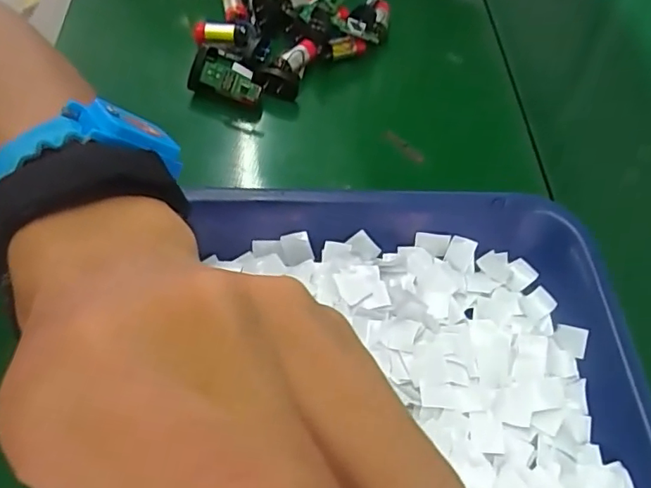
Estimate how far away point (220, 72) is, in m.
0.36
